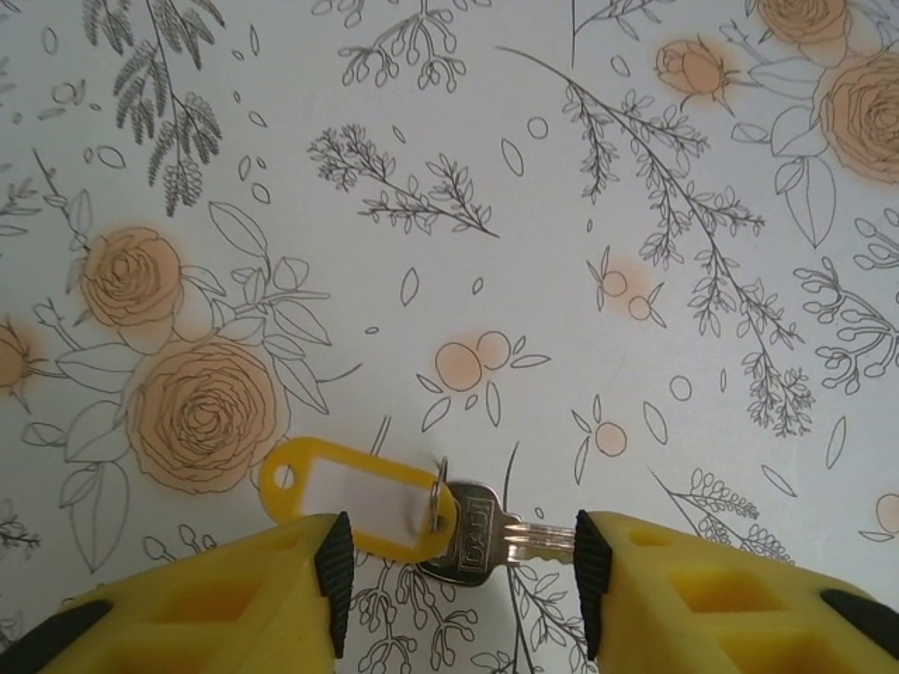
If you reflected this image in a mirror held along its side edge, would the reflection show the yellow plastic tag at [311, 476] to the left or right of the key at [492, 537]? right
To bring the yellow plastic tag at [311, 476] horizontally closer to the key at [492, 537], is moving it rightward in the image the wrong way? no
